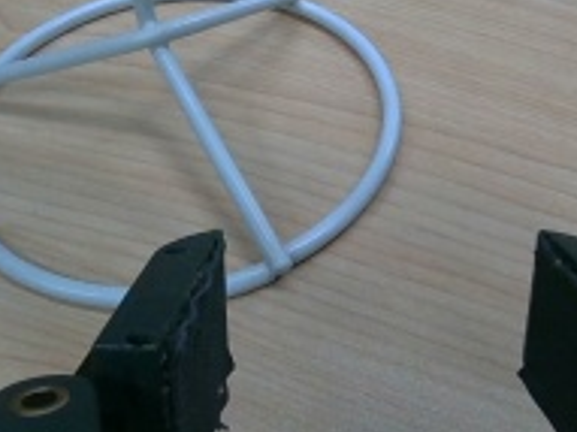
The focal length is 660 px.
Input: From this vantage point, how far off is the rack seen at (197, 116) (m)? Number only.
Output: 0.177
Input: what is distance of the spot at (188, 113) to the camera
In m, please. Number only.
Output: 0.179
Input: Camera distance of the spot at (315, 206) (m)? Number only.
Output: 0.182
Input: From this vantage point, how far off is the spot at (170, 25) (m)? Number only.
Output: 0.186
Input: Tell me the distance from the camera to the spot at (388, 309). In m, please. Number only.
Output: 0.160
Input: Which is nearer to us in this shot, the spot at (515, 58) or the spot at (318, 246)?
Output: spot at (318, 246)
Input: Looking at this photo, what's the depth of the spot at (22, 22) (m)? Number only.
Output: 0.243
